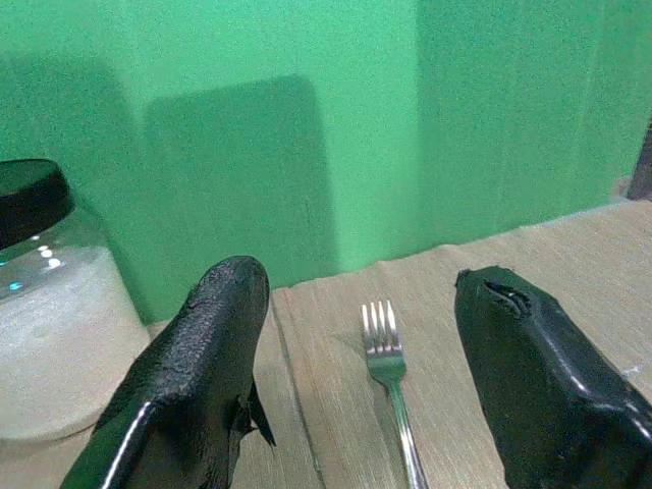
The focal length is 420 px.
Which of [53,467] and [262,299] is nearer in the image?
[262,299]

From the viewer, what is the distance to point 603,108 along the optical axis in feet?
1.262

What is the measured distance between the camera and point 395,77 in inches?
12.44

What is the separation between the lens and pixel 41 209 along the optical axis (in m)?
0.209

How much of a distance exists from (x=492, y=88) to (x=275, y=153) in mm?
189

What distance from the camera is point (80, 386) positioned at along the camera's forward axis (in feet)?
0.815

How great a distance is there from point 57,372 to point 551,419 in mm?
262

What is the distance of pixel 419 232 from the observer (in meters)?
0.389

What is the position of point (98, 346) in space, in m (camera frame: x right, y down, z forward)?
(-0.139, 0.062, 0.249)

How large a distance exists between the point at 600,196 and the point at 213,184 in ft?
1.297

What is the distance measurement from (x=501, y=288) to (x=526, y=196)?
0.366 meters

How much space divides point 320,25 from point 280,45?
0.031m

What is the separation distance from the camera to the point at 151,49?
0.262 m

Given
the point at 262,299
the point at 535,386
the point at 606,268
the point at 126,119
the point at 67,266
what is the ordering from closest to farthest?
the point at 535,386 < the point at 262,299 < the point at 67,266 < the point at 126,119 < the point at 606,268

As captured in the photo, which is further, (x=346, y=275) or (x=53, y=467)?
(x=346, y=275)

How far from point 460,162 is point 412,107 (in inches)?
2.85

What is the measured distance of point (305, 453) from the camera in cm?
23.8

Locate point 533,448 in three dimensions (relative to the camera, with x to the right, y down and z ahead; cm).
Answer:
(3.4, 3.4, 6.8)

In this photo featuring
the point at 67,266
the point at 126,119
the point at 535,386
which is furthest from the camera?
the point at 126,119

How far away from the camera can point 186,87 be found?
0.277m

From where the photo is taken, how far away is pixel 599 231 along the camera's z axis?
40.5 centimetres

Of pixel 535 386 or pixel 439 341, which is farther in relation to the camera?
pixel 439 341

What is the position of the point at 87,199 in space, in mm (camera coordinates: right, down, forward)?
(-171, -32, 292)
